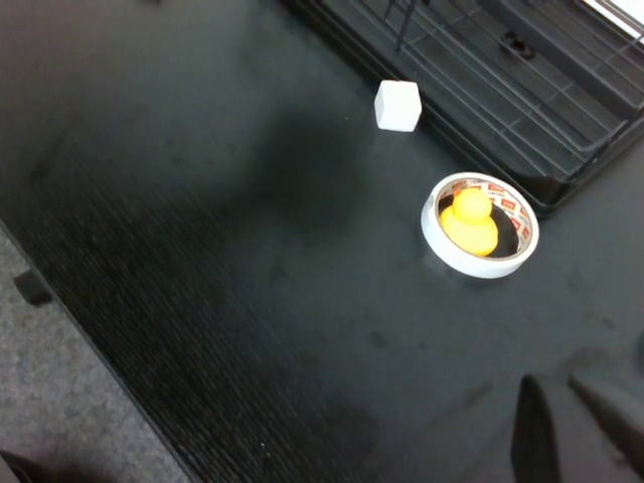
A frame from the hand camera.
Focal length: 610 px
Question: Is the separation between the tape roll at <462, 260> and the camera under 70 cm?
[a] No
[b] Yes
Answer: b

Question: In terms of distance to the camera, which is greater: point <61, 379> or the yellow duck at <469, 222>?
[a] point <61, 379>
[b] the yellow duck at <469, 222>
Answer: a

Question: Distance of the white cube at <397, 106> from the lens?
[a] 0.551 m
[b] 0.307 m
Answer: a

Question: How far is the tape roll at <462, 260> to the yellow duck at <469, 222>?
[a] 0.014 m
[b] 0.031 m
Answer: b

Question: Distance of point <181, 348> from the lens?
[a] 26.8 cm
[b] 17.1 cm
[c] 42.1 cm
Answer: c

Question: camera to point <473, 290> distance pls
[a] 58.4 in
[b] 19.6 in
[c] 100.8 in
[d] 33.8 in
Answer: b

